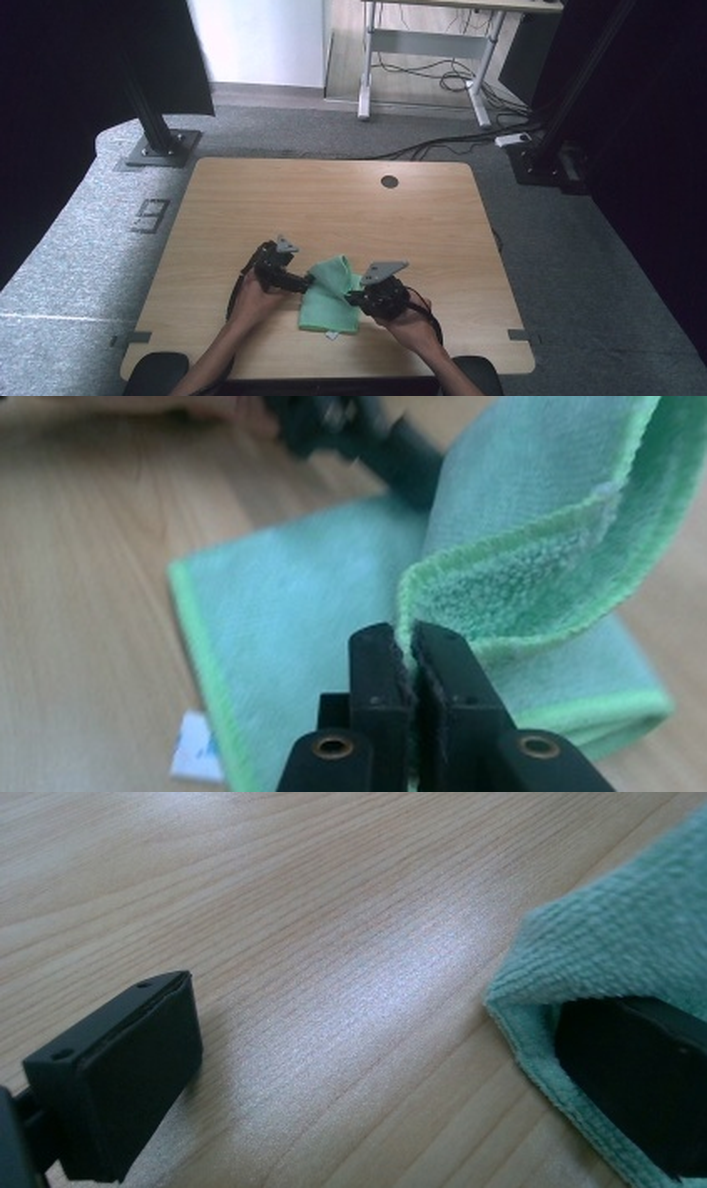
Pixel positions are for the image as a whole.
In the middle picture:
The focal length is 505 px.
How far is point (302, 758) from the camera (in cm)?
6.9
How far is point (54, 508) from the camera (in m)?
0.22
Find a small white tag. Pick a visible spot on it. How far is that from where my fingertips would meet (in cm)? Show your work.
Where the fingertips would meet: at (398, 675), depth ≈ 11.2 cm
Small white tag: at (198, 749), depth ≈ 16.5 cm
Ahead = object depth - fingertip depth = 16.5 - 11.2 = 5.3 cm
Right of the fingertips ≈ -6.1 cm
Down from the fingertips ≈ 2.8 cm
Straight-line distance = √(ahead² + right² + down²) = √(5.3² + (-6.1)² + 2.8²) = 8.6 cm
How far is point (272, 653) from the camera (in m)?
0.18
